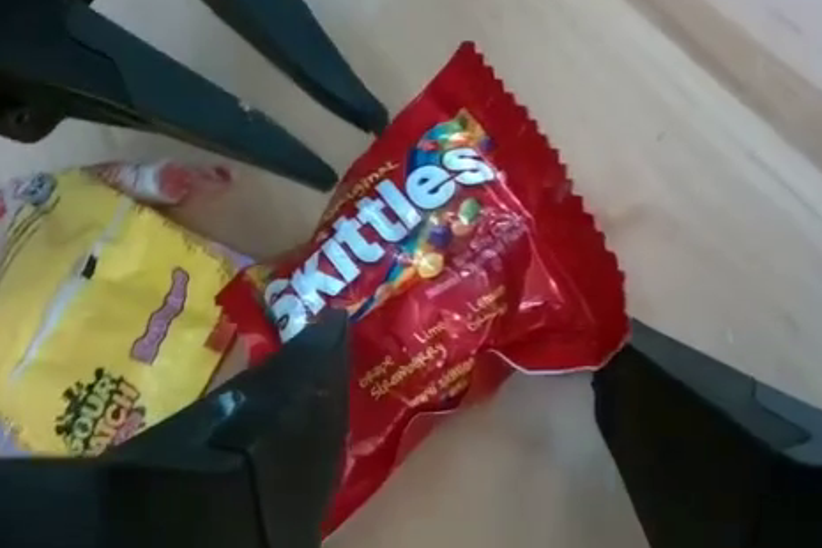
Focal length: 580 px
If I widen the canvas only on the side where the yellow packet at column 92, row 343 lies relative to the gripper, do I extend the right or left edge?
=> Left
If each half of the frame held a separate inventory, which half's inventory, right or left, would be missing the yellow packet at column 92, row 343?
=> Right
